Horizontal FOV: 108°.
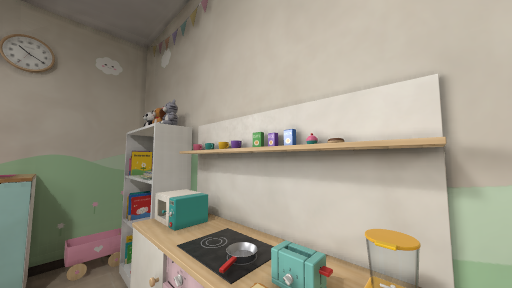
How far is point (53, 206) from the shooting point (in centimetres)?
167.6

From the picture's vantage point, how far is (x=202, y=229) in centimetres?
93.5

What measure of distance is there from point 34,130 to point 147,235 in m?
1.67

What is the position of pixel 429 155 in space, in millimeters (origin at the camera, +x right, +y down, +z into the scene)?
(473, 31, 517)

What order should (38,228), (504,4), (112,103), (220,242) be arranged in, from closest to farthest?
1. (504,4)
2. (220,242)
3. (38,228)
4. (112,103)

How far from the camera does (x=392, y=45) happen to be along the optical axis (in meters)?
0.60

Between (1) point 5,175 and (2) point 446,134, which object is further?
(1) point 5,175

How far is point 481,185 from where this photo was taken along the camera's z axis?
46.2 centimetres

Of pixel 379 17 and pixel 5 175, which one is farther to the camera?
pixel 5 175

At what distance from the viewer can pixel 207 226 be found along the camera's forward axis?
0.98 m

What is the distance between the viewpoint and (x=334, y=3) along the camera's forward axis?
74.0 cm

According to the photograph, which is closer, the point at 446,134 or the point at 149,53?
the point at 446,134

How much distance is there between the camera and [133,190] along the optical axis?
1.71m

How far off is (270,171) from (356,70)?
531mm

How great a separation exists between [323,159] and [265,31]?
2.376 feet

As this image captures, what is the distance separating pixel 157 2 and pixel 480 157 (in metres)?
2.20

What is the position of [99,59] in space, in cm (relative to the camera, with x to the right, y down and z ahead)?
(-162.2, -87.6, 196.5)

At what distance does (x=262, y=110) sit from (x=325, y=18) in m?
0.46

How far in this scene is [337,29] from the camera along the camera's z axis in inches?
28.59

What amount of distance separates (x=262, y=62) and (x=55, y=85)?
2001 mm

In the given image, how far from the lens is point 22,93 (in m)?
1.58

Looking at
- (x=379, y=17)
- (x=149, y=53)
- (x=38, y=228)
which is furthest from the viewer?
(x=149, y=53)

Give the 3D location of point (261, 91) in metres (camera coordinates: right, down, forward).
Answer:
(0.028, -0.271, 0.979)
